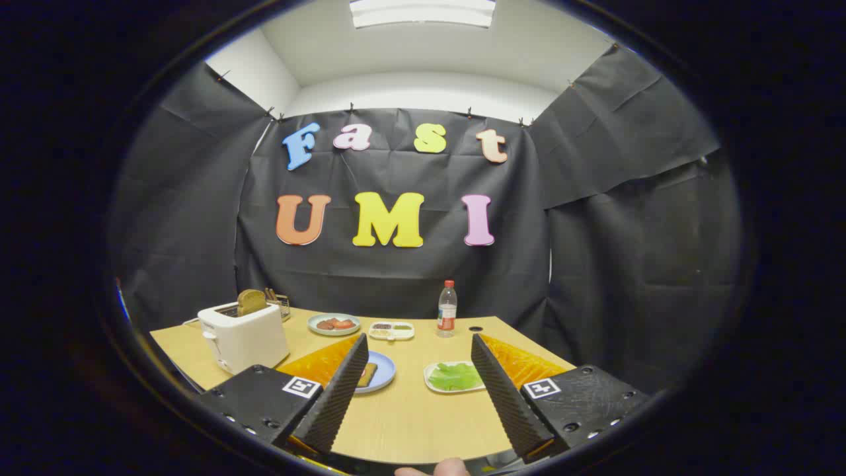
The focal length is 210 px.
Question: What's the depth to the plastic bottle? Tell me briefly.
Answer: Maybe 27.2 inches.

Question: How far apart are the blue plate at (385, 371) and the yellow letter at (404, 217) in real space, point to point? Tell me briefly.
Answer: roughly 33.3 inches

